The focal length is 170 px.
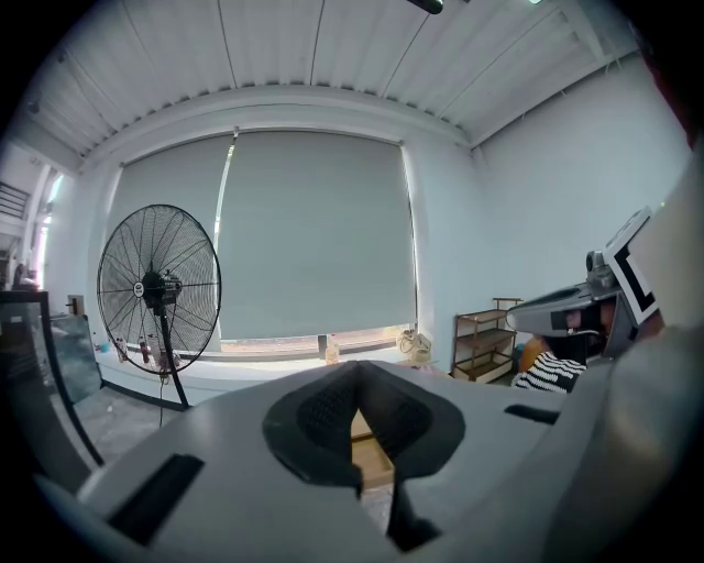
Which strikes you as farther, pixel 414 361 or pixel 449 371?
pixel 449 371

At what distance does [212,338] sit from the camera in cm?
106.1

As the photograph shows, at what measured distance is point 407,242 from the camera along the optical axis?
59.79 inches

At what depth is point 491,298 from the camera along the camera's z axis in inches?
61.23

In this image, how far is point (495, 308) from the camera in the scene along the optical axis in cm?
154.5

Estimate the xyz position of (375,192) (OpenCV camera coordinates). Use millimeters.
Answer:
(210, -811, 1447)

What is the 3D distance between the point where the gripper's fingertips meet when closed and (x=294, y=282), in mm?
1224

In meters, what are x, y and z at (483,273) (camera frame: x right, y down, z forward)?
(1.407, -0.062, 1.523)

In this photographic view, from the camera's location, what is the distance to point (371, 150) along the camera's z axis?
4.778ft

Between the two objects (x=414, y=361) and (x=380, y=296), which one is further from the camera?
(x=380, y=296)

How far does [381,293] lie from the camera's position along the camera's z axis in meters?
1.43

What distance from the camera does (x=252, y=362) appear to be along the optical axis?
119.9cm

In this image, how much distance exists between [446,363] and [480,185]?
6.954 ft

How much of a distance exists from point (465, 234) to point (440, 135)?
49.80 inches

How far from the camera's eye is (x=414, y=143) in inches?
53.98

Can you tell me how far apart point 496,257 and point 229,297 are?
2.71 metres

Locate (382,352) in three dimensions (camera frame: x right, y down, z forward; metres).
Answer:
(0.263, 0.668, 1.417)

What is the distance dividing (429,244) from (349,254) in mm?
706

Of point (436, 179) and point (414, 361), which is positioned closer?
point (414, 361)

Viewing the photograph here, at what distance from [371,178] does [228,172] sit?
131.7 cm

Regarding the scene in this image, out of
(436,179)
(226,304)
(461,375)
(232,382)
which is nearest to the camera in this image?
(232,382)

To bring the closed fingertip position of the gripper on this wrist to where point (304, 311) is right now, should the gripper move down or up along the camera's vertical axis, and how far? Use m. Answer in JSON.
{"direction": "down", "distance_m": 0.204}

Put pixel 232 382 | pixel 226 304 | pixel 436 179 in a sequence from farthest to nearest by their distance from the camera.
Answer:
pixel 436 179, pixel 226 304, pixel 232 382

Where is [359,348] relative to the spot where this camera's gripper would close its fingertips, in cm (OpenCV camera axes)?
(4.6, 58.3, 134.5)

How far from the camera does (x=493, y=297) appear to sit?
1568 mm

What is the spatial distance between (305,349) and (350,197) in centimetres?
142.3

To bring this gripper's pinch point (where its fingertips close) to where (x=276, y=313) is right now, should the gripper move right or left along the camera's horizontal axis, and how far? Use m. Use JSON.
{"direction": "left", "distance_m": 0.600}
